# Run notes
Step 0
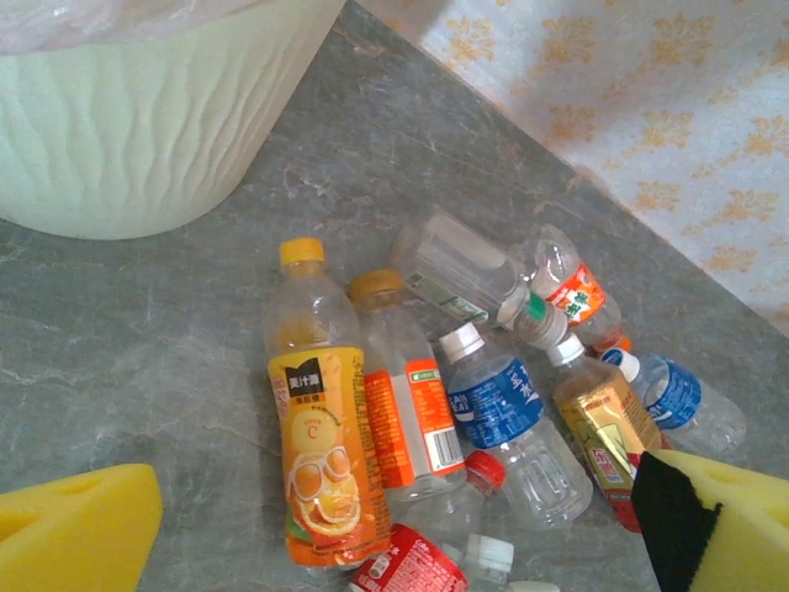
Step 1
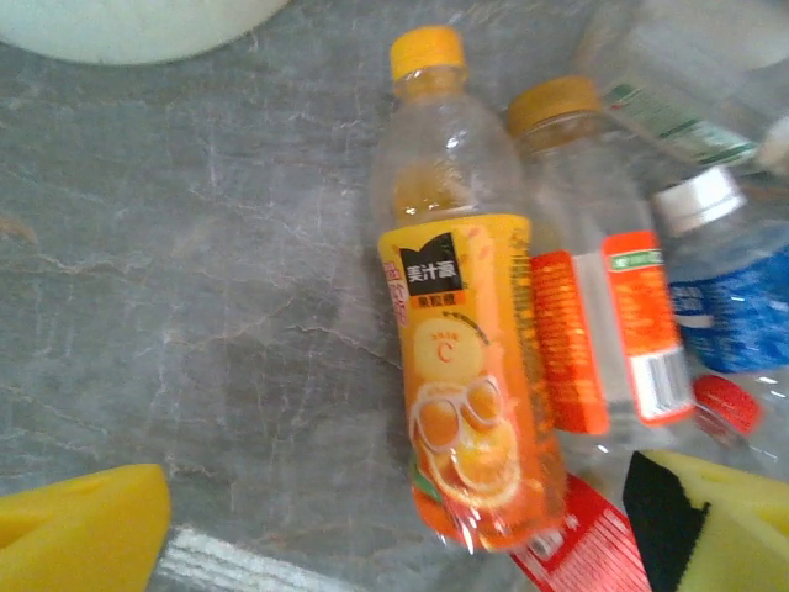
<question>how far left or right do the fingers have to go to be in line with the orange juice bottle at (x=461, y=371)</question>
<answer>right: 1.0 inches</answer>
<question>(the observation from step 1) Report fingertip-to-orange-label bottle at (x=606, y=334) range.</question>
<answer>5.0 inches</answer>
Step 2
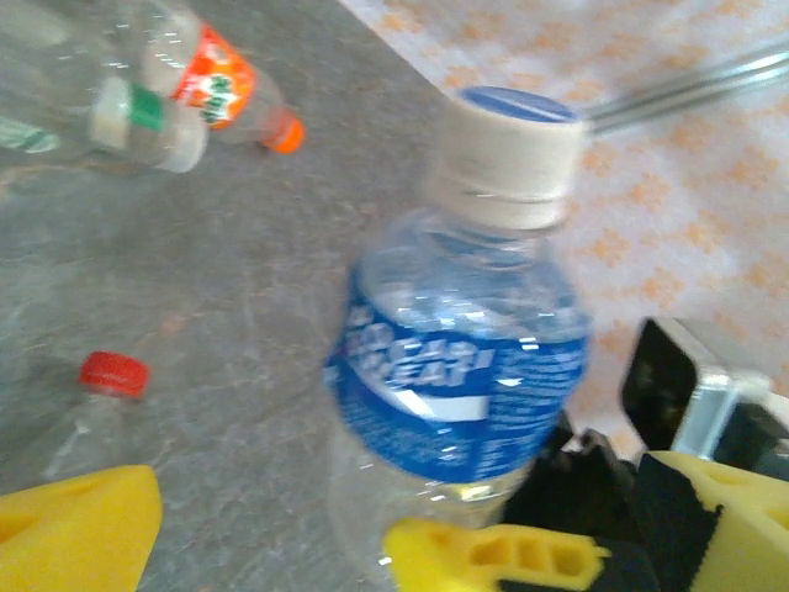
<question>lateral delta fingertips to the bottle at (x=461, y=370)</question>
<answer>right: 0.6 inches</answer>
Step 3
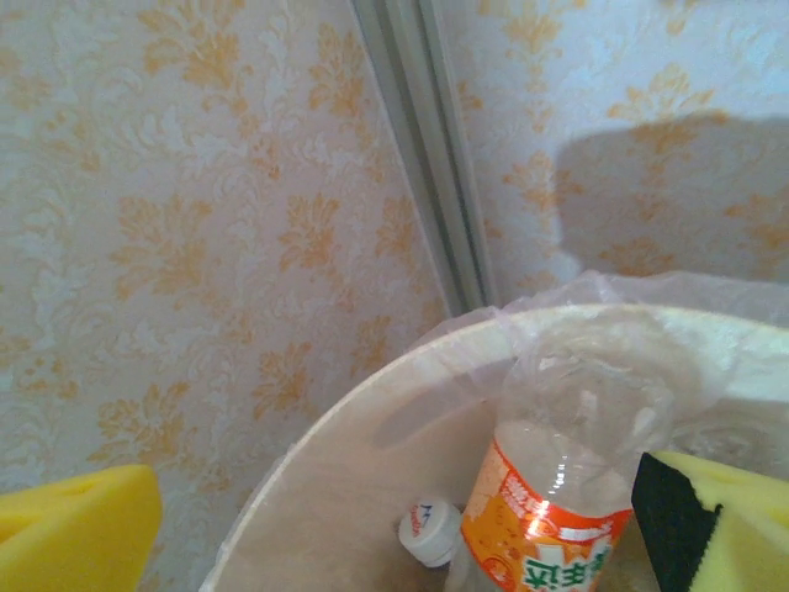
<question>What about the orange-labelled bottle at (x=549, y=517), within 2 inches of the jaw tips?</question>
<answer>no</answer>
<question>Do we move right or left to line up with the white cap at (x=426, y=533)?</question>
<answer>right</answer>
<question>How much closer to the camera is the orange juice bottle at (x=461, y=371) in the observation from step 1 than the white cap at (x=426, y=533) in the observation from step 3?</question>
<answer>2.5 inches</answer>
